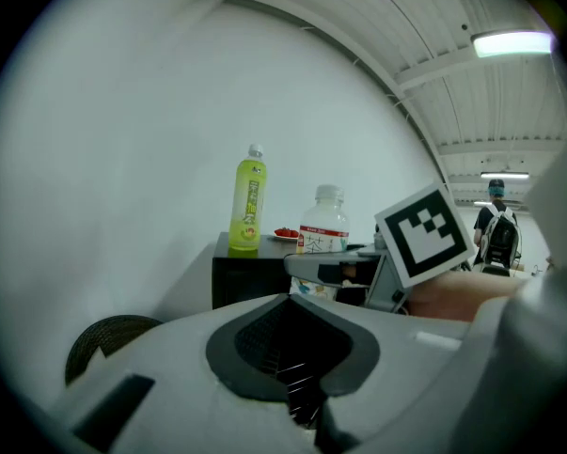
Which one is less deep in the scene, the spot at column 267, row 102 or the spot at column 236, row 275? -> The spot at column 236, row 275
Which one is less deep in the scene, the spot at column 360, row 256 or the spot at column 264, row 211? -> The spot at column 360, row 256
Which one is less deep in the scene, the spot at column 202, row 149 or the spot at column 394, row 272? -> The spot at column 394, row 272
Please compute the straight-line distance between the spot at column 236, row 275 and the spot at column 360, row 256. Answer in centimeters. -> 17.9cm
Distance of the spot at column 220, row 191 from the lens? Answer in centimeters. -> 54.6cm
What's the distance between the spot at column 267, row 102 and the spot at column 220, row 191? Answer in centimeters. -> 51.0cm
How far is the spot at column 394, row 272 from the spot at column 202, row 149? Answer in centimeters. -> 67.7cm
